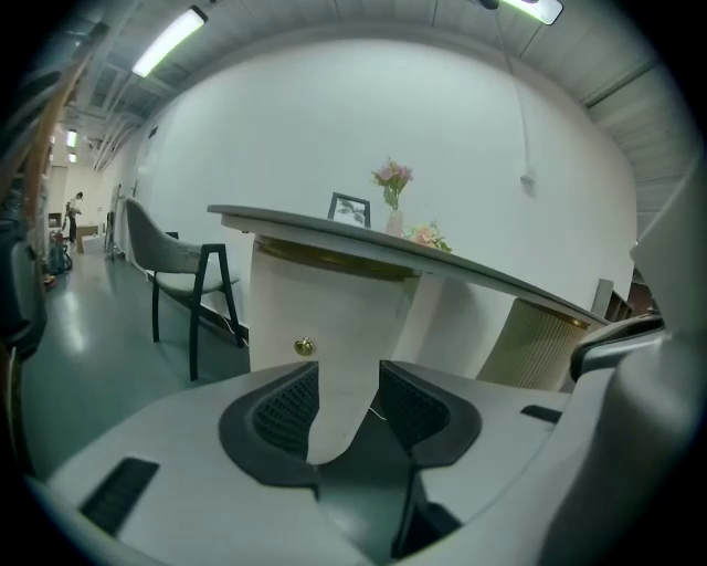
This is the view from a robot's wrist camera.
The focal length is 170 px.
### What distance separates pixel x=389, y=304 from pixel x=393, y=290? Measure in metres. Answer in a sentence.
As the crow flies, pixel x=389, y=304 to pixel x=393, y=290 is 0.024 metres.

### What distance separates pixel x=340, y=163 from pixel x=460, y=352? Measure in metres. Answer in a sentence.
As the crow flies, pixel x=340, y=163 to pixel x=460, y=352 is 1.148 metres.

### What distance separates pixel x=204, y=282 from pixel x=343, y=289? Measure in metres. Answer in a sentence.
As the crow flies, pixel x=204, y=282 to pixel x=343, y=289 is 0.810 metres.

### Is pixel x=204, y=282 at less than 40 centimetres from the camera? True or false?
false

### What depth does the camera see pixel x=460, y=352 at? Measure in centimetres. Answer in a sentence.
The depth of pixel x=460, y=352 is 77.1 centimetres.

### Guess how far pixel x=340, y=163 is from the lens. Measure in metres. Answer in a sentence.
Pixel x=340, y=163 has a depth from the camera of 0.710 metres.

